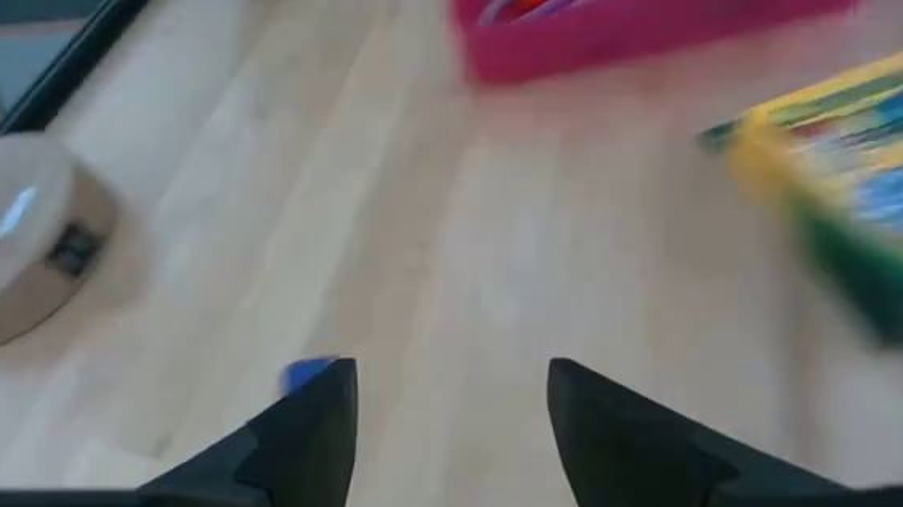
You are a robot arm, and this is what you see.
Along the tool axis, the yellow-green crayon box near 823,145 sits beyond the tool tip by 0.10 metres.
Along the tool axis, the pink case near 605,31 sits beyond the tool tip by 0.19 metres.
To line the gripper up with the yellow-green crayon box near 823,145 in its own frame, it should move 0.14 metres to the right and 0.04 metres up.
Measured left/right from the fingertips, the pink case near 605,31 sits 0.09 metres to the right.
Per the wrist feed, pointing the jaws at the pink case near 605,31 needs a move up.
